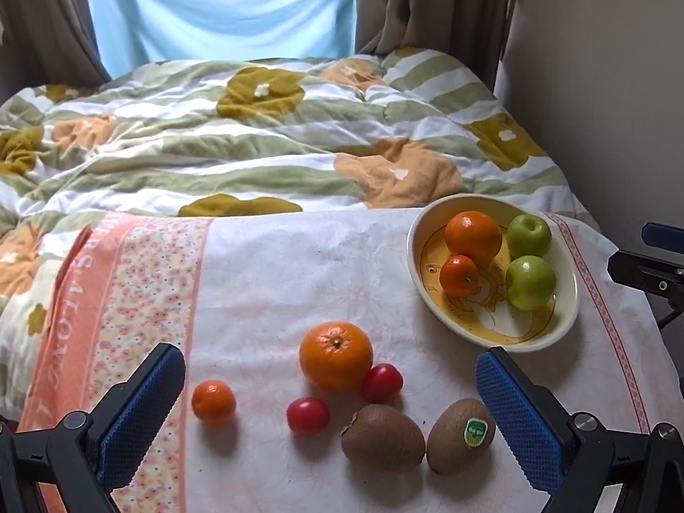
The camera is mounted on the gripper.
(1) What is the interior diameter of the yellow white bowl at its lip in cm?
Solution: 18.7 centimeters
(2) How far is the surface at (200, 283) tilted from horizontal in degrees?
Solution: 0 degrees
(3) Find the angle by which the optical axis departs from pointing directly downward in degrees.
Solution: 38 degrees
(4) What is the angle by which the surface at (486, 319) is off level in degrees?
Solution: 2 degrees
